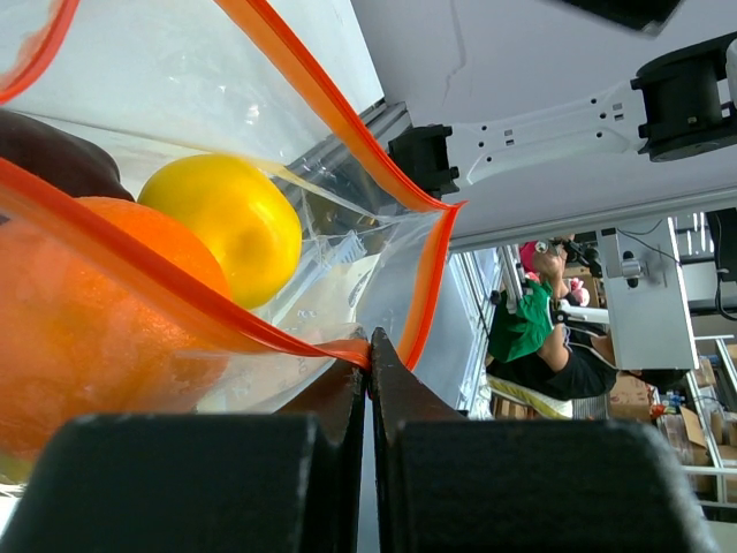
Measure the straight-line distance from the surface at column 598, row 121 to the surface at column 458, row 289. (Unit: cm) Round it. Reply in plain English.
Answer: approx 54 cm
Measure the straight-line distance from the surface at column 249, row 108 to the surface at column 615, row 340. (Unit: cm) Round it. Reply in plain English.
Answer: approx 101 cm
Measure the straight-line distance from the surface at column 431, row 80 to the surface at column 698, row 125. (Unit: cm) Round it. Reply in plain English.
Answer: approx 47 cm
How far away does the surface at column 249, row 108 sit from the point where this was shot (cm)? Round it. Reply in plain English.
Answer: Looks like 44 cm.
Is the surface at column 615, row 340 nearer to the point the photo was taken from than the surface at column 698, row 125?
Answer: Nope.
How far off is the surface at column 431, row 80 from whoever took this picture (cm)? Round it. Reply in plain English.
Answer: Close to 79 cm.
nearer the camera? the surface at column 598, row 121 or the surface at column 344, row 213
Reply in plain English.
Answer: the surface at column 598, row 121
